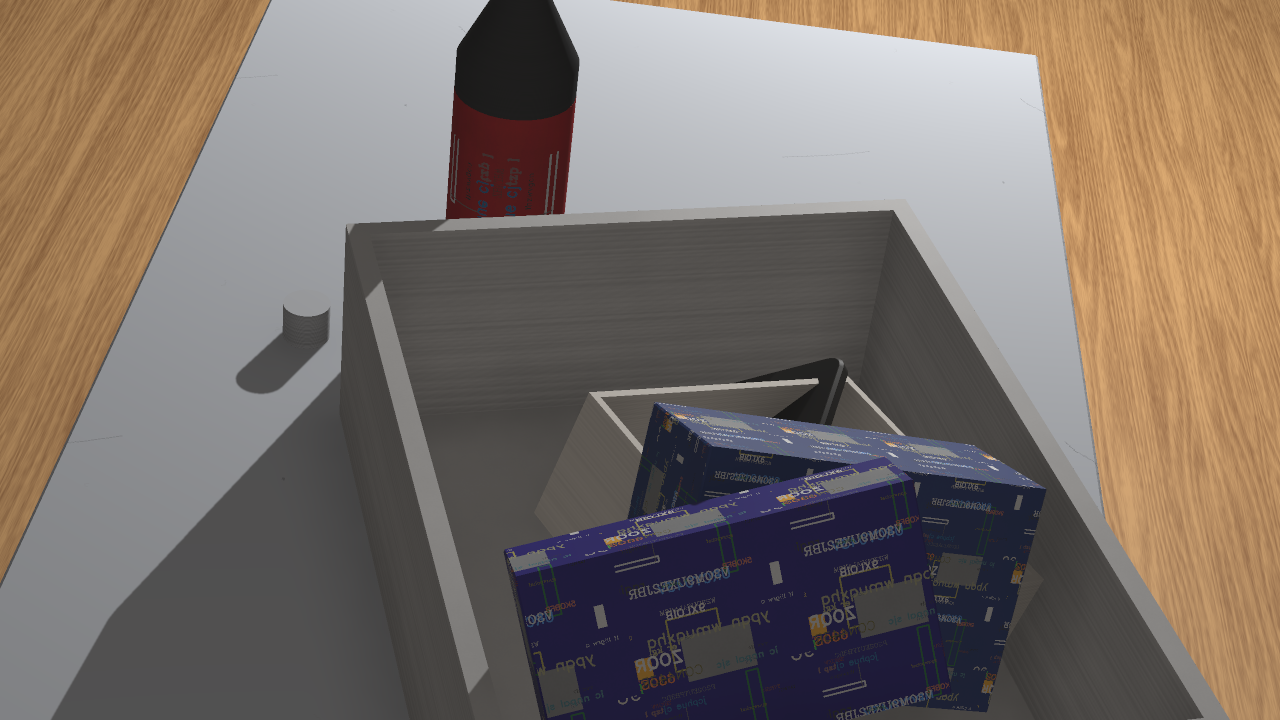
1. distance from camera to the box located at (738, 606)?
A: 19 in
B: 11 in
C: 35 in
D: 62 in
C
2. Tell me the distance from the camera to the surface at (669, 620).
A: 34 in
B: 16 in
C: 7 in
A
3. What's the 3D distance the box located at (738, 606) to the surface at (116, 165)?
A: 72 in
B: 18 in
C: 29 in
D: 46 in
A
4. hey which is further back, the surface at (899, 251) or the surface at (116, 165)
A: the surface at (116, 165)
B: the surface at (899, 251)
A
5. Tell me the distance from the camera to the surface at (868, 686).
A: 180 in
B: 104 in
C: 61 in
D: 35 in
D
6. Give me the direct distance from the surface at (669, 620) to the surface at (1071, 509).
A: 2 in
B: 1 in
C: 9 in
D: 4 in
C
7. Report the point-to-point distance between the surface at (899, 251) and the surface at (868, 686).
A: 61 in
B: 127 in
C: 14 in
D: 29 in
C
